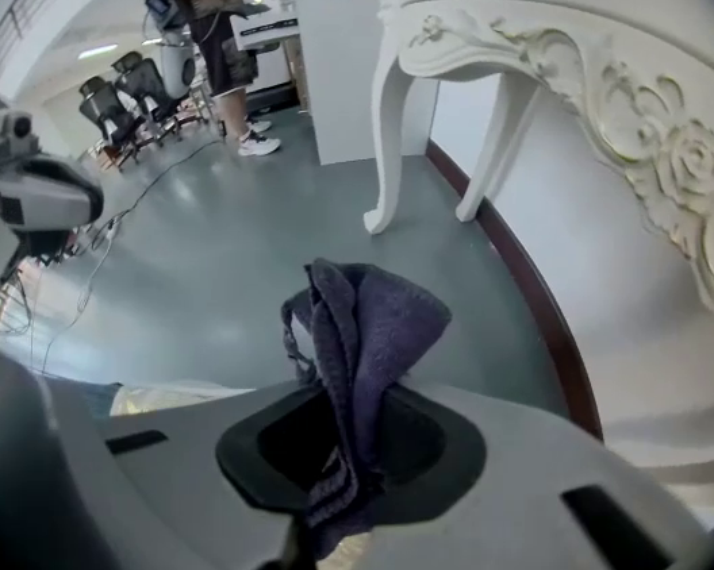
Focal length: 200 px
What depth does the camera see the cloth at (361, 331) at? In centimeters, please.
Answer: 9.6 cm
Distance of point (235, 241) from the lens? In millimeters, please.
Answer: 740 mm
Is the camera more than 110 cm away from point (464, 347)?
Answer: no
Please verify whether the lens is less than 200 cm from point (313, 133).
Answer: yes
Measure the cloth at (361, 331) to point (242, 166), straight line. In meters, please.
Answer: 1.353 m
